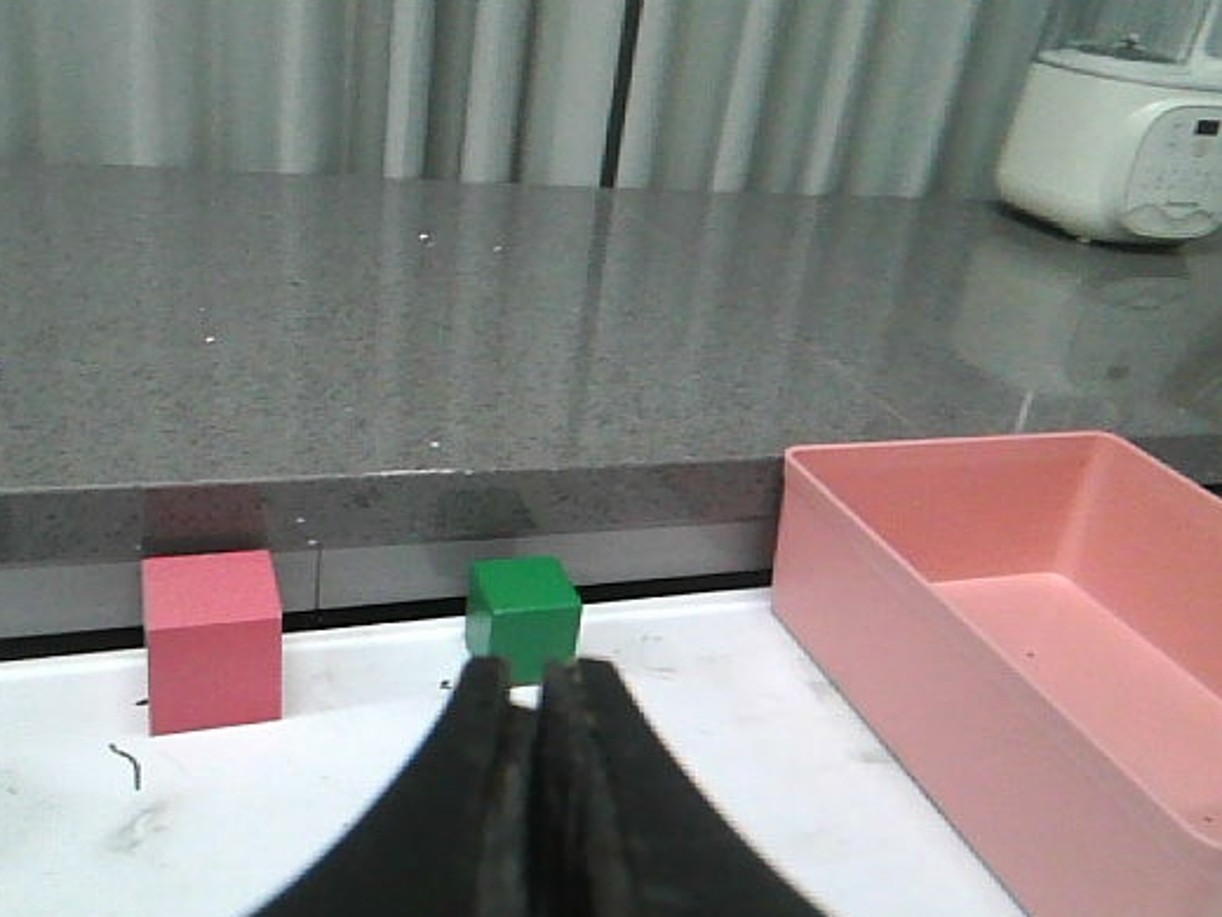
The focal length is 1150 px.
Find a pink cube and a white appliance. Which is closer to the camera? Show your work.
Pink cube: at (212, 607), depth ≈ 53.1 cm
White appliance: at (1126, 144), depth ≈ 116.0 cm
Compare the depths: 53.1 < 116.0
Closer to the camera: pink cube
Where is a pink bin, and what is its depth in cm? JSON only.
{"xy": [1058, 626], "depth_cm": 70.8}
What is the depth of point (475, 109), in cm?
117.3
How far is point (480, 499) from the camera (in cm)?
61.7
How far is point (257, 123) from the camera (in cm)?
112.2
